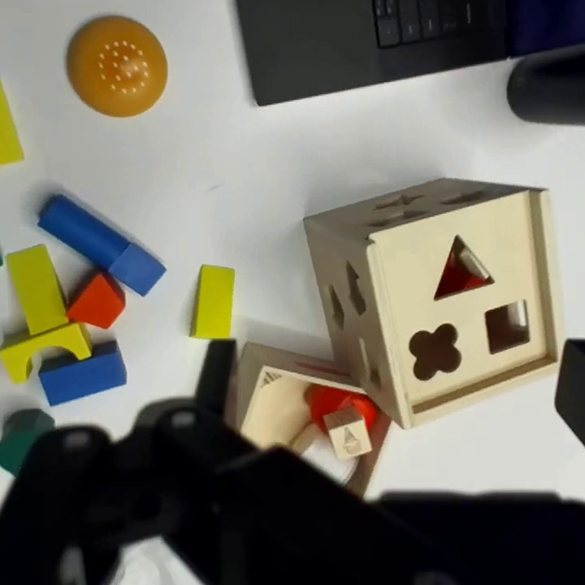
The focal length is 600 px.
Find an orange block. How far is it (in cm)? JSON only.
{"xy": [98, 301], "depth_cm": 45.5}
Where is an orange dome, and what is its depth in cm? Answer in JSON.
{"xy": [117, 65], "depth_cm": 42.2}
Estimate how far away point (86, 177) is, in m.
0.455
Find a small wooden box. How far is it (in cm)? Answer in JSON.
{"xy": [471, 312], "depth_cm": 44.4}
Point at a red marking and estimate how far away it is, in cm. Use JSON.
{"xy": [320, 367], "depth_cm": 52.2}
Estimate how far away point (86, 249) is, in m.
0.447
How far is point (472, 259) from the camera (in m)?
0.444
